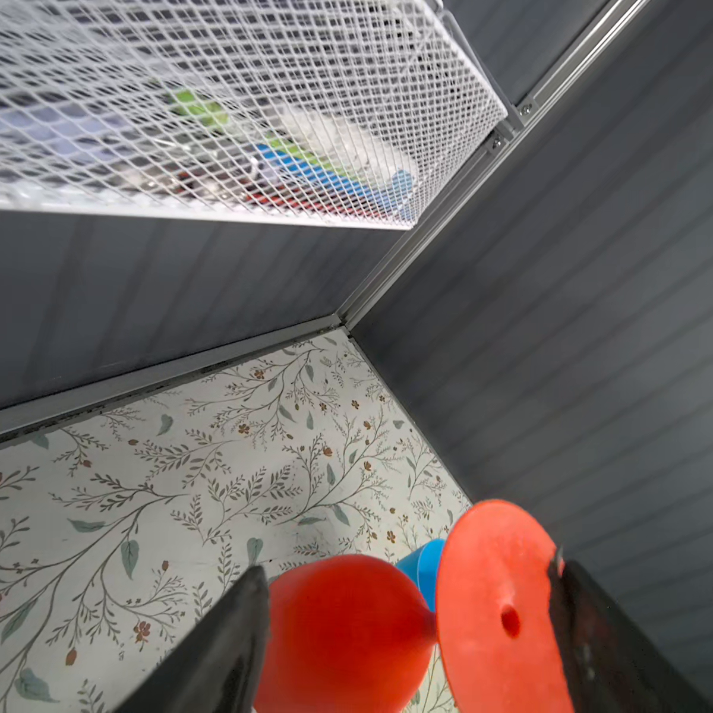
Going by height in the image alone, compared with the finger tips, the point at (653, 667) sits lower.
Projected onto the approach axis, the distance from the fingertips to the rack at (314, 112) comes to 0.21 metres.
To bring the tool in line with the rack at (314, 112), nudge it left.
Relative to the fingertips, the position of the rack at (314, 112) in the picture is higher.
